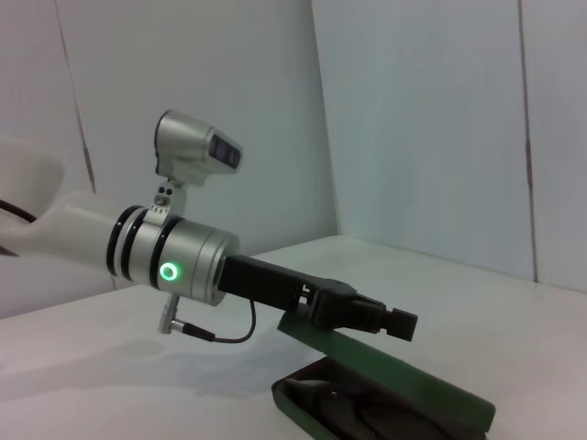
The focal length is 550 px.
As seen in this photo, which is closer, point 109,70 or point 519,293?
point 519,293

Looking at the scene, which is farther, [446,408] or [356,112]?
[356,112]

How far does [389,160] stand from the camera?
2.553 ft

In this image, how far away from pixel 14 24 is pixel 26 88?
73 mm

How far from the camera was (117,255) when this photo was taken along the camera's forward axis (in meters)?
0.376

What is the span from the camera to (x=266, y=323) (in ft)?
1.949

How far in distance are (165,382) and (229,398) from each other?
0.072m

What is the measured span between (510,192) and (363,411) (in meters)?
0.332

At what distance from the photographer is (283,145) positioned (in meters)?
0.874

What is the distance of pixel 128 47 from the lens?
723 millimetres

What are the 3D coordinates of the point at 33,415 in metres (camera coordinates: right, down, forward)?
(-0.216, 0.158, 0.455)

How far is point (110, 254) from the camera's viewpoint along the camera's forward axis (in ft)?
1.234

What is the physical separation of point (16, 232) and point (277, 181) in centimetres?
53.1

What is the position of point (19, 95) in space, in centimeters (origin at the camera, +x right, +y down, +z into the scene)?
(-33.4, -15.0, 67.0)

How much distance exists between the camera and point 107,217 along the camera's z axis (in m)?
0.380

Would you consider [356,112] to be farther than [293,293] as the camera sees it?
Yes

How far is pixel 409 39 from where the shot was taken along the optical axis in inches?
27.00

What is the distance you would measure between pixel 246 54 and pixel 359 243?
0.333 metres

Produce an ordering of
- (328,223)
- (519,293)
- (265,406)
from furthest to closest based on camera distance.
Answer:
(328,223)
(519,293)
(265,406)

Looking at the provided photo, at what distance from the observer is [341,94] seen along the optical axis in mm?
840

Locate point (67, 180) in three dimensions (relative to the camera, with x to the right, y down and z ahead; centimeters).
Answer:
(-29.6, -5.3, 71.4)

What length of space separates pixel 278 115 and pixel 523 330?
496 millimetres

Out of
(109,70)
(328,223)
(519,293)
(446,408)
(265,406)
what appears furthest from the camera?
(328,223)
